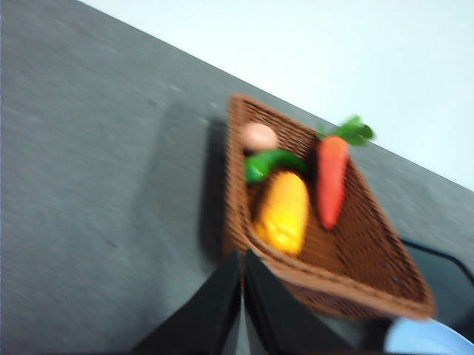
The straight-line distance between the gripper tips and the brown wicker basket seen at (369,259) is 264 mm.
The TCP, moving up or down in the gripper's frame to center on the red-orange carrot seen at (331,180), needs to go 81 mm down.
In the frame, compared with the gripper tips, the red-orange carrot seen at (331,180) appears higher.
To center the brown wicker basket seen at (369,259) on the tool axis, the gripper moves 129 mm right and 129 mm down.
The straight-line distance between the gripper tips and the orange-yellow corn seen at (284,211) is 174 mm.
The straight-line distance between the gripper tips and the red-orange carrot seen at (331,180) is 323 mm.
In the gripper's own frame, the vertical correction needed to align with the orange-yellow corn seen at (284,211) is 59 mm down.
